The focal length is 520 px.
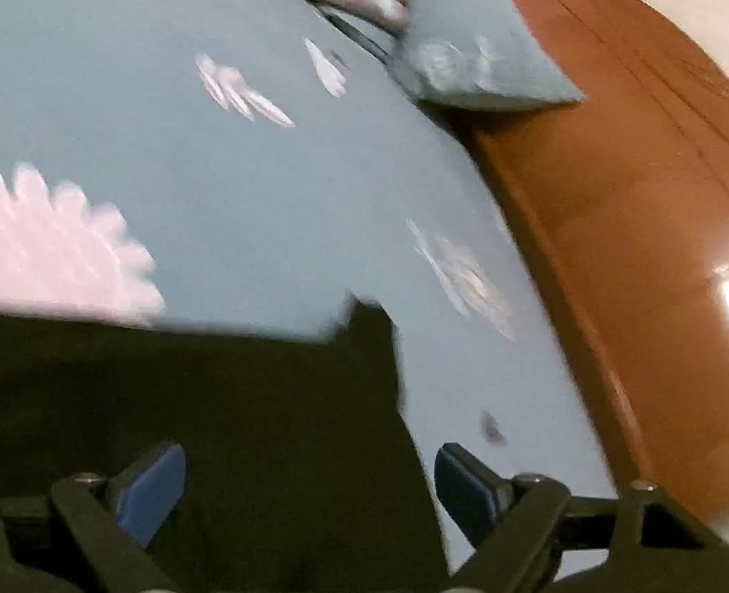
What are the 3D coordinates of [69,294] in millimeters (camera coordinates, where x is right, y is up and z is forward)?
(-141, 3, 220)

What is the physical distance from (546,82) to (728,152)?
1.415 ft

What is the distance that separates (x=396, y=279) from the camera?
509 mm

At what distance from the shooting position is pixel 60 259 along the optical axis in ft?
0.74

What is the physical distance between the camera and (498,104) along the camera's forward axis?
3.463ft

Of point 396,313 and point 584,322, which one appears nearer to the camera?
point 396,313

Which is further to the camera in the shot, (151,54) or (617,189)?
(617,189)

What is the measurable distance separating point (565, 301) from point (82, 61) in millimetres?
870

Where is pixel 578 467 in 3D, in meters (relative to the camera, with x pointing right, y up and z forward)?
(0.315, -0.240, 0.680)

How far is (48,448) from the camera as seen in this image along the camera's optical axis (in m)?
0.14

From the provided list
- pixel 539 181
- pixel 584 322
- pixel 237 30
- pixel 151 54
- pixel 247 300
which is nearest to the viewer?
pixel 247 300

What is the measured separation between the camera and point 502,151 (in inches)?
43.47

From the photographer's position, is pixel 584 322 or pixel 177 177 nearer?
pixel 177 177

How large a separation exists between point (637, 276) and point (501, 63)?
51.3 cm

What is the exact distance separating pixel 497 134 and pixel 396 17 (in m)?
0.34

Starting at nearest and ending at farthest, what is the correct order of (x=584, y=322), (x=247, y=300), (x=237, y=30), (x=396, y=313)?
(x=247, y=300), (x=396, y=313), (x=237, y=30), (x=584, y=322)

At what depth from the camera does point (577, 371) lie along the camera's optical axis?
2.903 feet

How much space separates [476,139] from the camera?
1.14m

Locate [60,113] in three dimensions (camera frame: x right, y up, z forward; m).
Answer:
(-0.185, 0.118, 0.269)

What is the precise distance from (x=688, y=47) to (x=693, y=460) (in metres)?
0.95

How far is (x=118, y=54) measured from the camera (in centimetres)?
34.5

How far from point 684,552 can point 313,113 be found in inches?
22.87

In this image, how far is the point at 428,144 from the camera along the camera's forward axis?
91.8 cm
